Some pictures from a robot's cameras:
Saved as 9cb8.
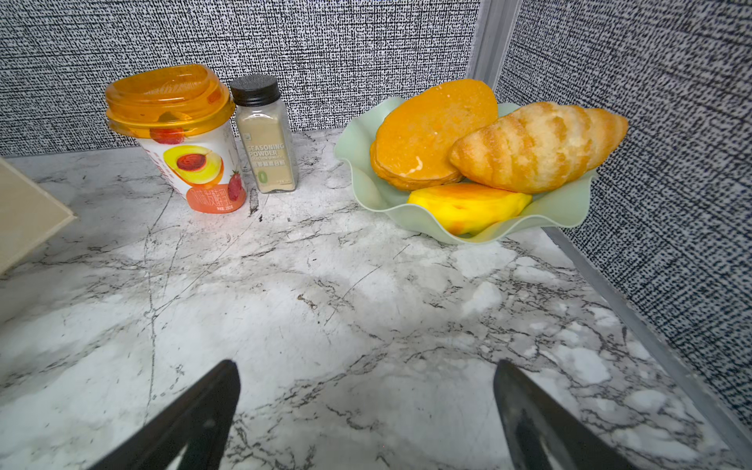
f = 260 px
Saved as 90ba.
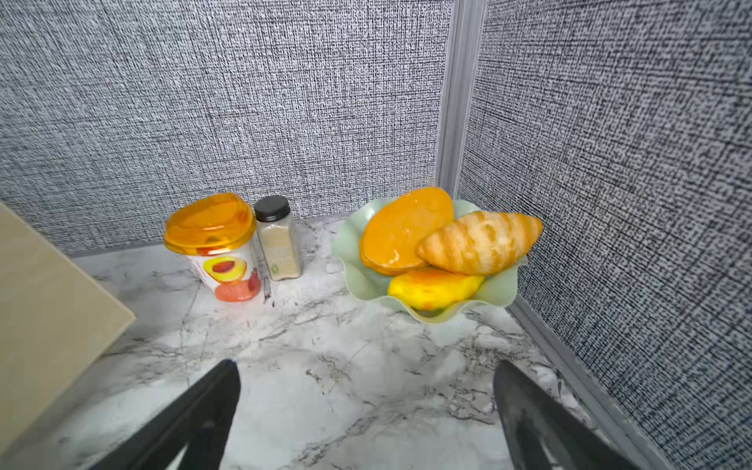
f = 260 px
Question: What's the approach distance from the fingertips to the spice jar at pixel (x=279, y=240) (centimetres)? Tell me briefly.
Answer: About 23.6 cm.

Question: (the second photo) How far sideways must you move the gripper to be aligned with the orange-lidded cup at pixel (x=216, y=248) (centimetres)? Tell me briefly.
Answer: 16.5 cm left.

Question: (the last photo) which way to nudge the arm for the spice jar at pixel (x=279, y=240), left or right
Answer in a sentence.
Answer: The answer is left.

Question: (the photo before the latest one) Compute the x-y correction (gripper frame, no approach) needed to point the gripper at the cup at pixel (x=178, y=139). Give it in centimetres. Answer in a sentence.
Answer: Shift 15.6 cm left and 5.3 cm up.

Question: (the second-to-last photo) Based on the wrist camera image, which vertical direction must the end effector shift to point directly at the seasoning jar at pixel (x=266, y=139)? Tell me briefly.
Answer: Up, in its own frame.

